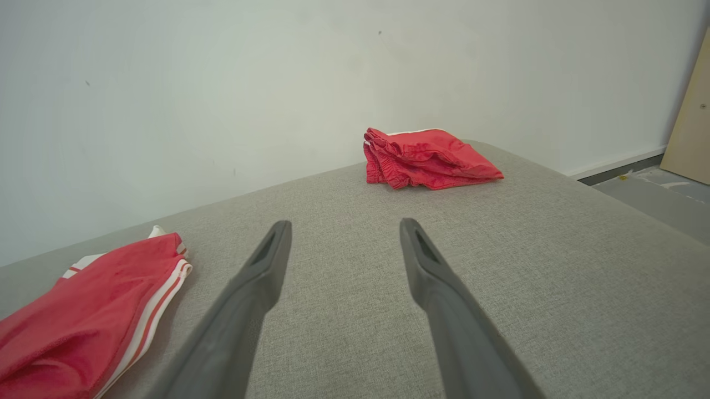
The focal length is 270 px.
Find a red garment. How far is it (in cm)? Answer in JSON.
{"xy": [415, 158], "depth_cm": 33.1}
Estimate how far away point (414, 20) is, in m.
0.549
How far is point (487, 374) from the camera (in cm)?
5.7
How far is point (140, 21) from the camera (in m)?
0.464
